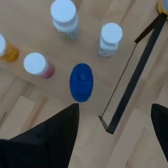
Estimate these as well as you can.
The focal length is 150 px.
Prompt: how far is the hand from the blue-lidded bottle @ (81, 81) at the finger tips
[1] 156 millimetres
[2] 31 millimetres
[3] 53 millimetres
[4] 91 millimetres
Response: 1

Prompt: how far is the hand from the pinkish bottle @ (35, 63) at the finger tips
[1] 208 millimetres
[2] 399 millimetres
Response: 1

